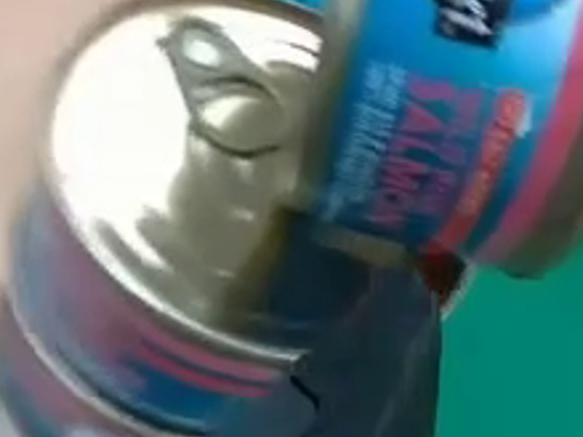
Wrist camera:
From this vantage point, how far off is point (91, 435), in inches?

In camera coordinates, point (91, 435) has a depth of 7 in.

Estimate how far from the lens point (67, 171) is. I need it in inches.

In this image, the depth of point (67, 171) is roughly 6 in.

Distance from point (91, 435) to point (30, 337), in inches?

Between point (30, 337) and point (91, 435), the distance is 1 in.

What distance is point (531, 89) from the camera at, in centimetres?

The distance from the camera to point (531, 89) is 11 cm.

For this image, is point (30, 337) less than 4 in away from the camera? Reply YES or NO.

NO

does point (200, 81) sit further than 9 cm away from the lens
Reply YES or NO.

YES

